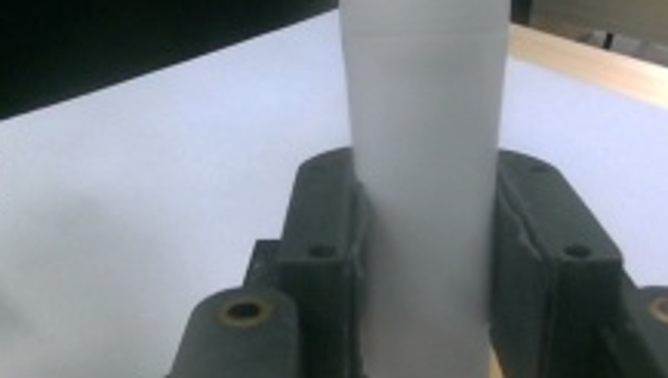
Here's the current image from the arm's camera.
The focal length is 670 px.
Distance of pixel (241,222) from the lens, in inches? about 13.5 inches
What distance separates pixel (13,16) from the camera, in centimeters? about 73.0 centimeters
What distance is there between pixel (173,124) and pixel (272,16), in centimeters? about 51.6 centimeters
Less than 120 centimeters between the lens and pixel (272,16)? yes
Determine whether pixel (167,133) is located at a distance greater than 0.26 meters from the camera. yes
